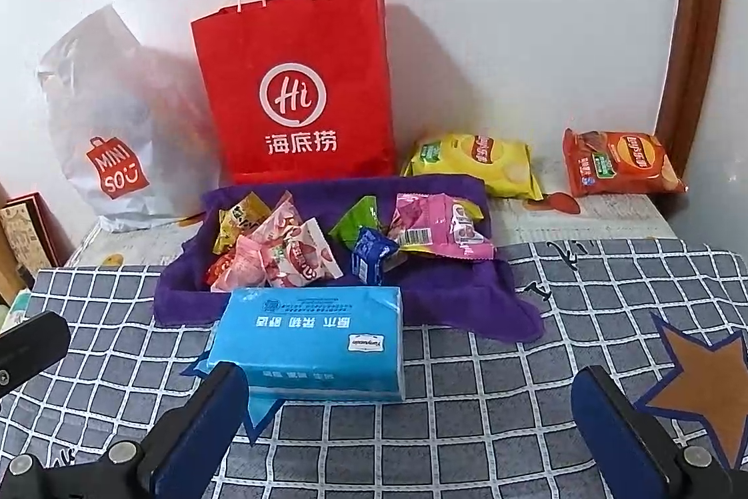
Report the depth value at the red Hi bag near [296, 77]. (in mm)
About 441 mm from the camera.

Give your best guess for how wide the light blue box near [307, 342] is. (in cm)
Somewhere near 9.3 cm.

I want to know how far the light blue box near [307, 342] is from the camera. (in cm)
That's 30.3 cm.

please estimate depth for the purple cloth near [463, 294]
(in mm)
364 mm from the camera.

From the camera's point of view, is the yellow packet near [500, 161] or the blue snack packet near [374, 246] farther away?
The yellow packet, I'd say.

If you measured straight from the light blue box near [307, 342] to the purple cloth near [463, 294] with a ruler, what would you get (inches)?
About 5.6 in apart.

